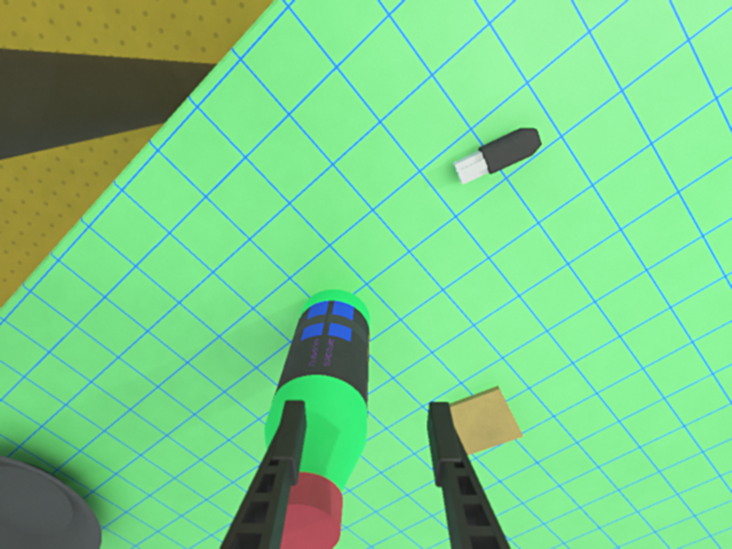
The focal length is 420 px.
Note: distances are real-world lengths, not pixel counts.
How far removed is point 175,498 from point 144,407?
10.3cm

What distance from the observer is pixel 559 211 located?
0.242 meters

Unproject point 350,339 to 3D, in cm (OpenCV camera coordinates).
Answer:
(-0.8, 3.5, 22.5)

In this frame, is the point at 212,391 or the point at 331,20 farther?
the point at 212,391

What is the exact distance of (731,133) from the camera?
0.222 m

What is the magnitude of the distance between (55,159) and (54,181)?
5.9 centimetres

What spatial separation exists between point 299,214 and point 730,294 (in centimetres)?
27.5

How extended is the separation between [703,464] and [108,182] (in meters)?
1.245

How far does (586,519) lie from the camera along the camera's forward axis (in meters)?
0.360

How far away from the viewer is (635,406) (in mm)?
304

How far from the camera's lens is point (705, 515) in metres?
0.353

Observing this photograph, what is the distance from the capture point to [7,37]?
3.043 ft

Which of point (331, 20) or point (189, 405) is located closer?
point (331, 20)

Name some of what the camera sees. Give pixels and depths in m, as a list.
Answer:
- tile [484, 420]: 0.308 m
- bottle [332, 412]: 0.175 m
- plug [499, 153]: 0.216 m
- plate [42, 511]: 0.367 m

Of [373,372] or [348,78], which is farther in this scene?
[373,372]

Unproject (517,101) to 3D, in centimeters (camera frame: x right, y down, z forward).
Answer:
(7.9, -9.1, 21.8)

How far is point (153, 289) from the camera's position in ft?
0.892

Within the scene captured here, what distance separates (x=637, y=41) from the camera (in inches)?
8.06
